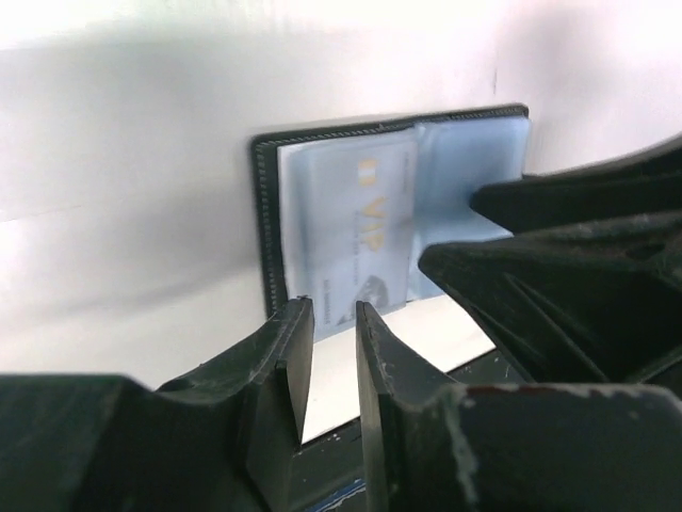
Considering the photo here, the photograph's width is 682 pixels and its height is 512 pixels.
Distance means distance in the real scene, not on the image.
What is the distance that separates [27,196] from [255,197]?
3.05 inches

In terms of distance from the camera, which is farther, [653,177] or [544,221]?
[544,221]

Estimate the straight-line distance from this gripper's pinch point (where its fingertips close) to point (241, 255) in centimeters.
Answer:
5.4

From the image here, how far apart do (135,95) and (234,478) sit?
0.420 ft

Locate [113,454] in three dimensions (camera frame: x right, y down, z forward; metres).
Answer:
(-0.019, 0.017, 0.036)

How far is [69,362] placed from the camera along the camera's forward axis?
6.59 inches

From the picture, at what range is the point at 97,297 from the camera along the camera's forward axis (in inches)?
6.37

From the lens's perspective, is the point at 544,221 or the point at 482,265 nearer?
the point at 482,265

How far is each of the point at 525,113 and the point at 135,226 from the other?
20.4 cm

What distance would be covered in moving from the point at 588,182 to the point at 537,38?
82 mm

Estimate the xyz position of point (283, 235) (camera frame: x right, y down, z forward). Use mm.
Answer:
(-24, -12, 184)

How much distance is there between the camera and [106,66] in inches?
5.23

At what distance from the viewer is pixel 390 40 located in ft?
0.57

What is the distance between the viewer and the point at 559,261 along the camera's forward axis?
0.462ft

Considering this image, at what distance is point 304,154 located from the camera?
0.572 feet

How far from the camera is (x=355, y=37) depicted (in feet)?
0.54

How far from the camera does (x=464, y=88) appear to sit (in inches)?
7.87

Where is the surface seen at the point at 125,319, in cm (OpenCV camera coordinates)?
(-8.7, 2.3, 17.0)

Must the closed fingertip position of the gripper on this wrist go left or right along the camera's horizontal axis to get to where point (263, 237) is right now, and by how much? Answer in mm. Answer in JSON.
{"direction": "left", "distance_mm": 28}

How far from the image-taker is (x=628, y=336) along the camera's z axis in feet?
0.44

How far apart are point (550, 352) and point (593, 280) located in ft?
0.11

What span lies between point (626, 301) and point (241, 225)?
0.472 feet

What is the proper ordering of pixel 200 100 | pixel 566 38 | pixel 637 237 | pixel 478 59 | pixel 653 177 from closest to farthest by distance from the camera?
pixel 637 237 < pixel 200 100 < pixel 653 177 < pixel 478 59 < pixel 566 38

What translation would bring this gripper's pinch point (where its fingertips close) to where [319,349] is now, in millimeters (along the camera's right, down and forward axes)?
(-6, 31, 78)

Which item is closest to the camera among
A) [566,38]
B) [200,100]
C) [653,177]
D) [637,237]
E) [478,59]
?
[637,237]

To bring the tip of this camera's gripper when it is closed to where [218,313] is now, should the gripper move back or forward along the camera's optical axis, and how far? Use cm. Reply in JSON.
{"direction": "forward", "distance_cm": 4.0}
